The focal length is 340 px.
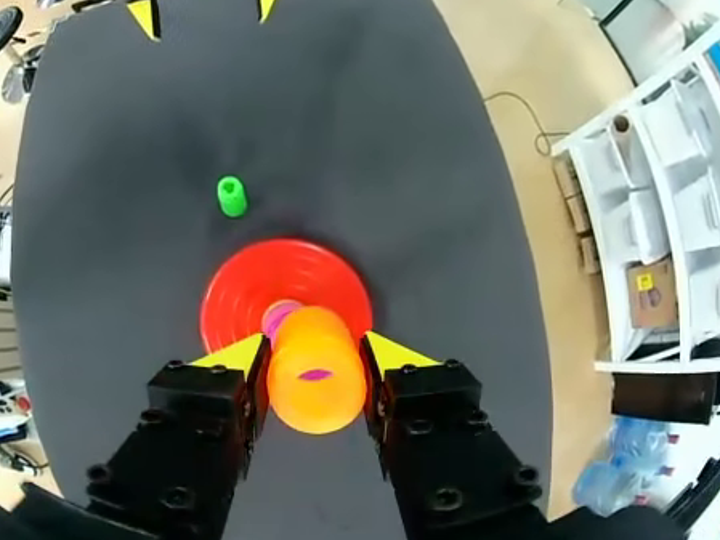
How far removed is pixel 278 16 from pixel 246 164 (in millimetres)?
247

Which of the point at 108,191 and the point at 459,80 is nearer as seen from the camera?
the point at 108,191

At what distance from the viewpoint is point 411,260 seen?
0.381m

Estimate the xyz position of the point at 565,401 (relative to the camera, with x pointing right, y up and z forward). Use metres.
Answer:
(0.930, -0.630, 1.253)

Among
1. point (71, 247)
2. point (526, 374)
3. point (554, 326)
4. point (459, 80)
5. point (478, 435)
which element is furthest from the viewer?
point (554, 326)

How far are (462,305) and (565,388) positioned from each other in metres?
1.289

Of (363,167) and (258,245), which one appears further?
(363,167)

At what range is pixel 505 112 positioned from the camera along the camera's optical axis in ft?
4.460

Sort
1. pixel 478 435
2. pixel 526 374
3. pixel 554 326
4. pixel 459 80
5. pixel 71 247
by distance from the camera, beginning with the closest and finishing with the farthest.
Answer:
pixel 478 435 → pixel 71 247 → pixel 526 374 → pixel 459 80 → pixel 554 326

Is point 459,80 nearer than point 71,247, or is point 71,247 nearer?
point 71,247

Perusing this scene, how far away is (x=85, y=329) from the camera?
0.919ft

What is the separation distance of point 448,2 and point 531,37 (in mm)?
597

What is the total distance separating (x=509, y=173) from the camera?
1.420 ft

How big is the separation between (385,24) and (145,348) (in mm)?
547

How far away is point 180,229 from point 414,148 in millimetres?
292

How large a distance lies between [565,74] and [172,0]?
7.013ft

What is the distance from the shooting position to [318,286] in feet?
1.082

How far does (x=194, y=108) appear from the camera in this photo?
0.335 metres

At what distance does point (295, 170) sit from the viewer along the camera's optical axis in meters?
0.359

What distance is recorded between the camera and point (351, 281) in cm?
34.0

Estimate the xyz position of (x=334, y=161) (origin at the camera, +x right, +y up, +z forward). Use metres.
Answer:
(-0.028, 0.124, 0.371)

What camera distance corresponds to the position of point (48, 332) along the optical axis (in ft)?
0.867

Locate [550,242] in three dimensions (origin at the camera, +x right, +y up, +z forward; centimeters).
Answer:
(83.5, 8.7, 131.3)
